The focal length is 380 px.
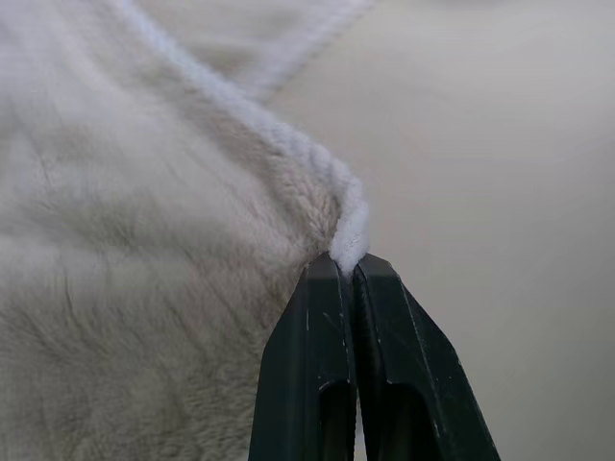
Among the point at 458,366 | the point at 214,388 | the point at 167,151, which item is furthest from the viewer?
the point at 167,151

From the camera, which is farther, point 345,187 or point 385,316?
point 345,187

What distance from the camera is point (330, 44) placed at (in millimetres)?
183

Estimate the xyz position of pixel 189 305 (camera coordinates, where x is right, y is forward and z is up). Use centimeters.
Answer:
(-2.8, 9.1, -1.8)

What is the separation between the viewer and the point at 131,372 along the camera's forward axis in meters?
0.085

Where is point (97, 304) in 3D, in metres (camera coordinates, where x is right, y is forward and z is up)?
(-0.052, 0.093, -0.018)

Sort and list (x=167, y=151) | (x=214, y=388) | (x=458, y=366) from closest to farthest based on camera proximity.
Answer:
(x=458, y=366) → (x=214, y=388) → (x=167, y=151)

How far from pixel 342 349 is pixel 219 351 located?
0.036 m

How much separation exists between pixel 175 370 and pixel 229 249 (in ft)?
0.102

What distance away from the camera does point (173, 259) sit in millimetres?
97

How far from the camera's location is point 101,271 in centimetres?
9.7

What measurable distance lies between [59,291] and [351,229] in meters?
0.075

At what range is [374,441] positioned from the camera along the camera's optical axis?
0.212 ft

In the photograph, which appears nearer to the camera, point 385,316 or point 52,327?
point 385,316

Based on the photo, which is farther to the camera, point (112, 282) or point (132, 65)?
point (132, 65)

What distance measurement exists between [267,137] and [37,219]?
0.229 feet

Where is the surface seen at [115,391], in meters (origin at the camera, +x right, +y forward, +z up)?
(-0.042, 0.083, -0.035)

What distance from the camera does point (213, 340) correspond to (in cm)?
8.7

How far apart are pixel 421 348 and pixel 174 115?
10.4 cm

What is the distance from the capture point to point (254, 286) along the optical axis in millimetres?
93

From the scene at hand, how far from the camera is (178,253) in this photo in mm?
98

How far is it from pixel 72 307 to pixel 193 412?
0.135ft

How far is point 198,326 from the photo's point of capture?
0.290ft
